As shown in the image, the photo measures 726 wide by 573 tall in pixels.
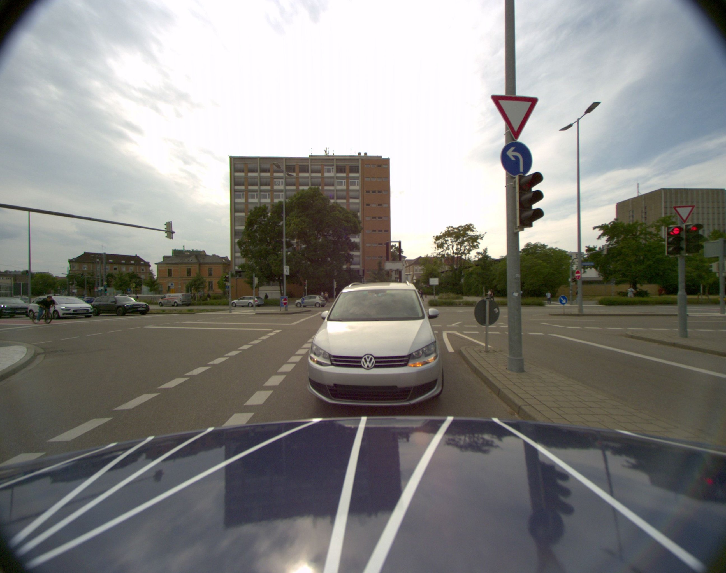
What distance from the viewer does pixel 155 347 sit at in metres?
8.12

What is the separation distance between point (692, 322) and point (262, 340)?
19576 millimetres

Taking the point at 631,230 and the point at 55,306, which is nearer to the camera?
the point at 55,306

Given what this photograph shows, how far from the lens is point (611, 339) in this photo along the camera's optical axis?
26.3ft

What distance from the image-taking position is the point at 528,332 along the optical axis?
9486 mm

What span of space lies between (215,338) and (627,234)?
5292 centimetres

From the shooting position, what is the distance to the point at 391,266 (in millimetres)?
48236

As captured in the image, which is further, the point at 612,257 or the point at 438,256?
the point at 438,256

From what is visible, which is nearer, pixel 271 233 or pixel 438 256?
pixel 271 233

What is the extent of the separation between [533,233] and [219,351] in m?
7.96

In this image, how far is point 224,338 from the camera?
30.4ft

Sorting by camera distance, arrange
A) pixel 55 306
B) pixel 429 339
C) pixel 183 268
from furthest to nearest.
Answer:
pixel 183 268, pixel 55 306, pixel 429 339

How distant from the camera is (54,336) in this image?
11.0 m

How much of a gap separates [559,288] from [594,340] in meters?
47.7

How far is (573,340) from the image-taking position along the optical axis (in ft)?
26.2

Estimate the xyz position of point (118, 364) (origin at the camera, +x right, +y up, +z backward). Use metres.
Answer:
(-5.98, -1.92, -6.24)

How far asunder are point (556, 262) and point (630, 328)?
2551cm

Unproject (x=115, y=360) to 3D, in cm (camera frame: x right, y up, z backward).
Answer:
(-646, -194, -665)

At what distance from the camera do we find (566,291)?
46.5 metres

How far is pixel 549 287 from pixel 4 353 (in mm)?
57913

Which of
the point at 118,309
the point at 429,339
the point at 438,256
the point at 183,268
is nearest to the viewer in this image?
the point at 429,339

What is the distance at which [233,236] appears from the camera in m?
68.4

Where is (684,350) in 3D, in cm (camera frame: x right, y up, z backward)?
(801, -160, -630)
